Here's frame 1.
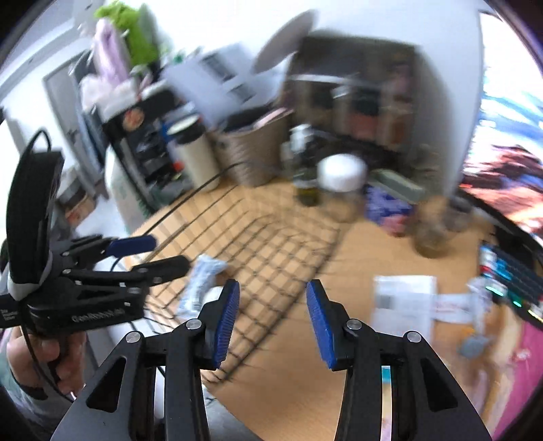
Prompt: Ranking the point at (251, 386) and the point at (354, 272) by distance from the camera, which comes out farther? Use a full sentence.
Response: Checking the point at (251, 386) against the point at (354, 272), the farther from the camera turns out to be the point at (354, 272).

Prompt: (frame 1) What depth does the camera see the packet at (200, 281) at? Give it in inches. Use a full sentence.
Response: From where the picture was taken, the packet at (200, 281) is about 11.4 in away.

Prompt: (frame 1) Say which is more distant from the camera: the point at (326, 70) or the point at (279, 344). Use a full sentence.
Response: Comparing how far the point at (326, 70) and the point at (279, 344) are from the camera, the farther is the point at (326, 70).

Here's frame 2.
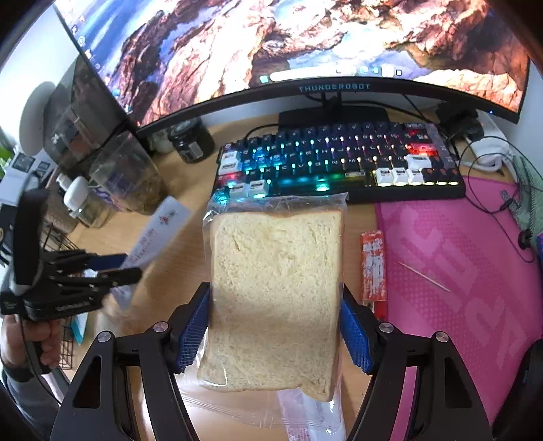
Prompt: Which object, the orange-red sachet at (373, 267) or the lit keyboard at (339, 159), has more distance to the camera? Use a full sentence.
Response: As for the orange-red sachet at (373, 267) and the lit keyboard at (339, 159), the farther away is the lit keyboard.

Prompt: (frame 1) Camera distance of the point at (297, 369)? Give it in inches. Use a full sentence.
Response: As far as I can tell, the point at (297, 369) is 8.7 in from the camera.

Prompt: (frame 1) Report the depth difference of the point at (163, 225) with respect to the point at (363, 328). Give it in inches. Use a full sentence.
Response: With the point at (363, 328) set to zero depth, the point at (163, 225) sits at 14.0 in.

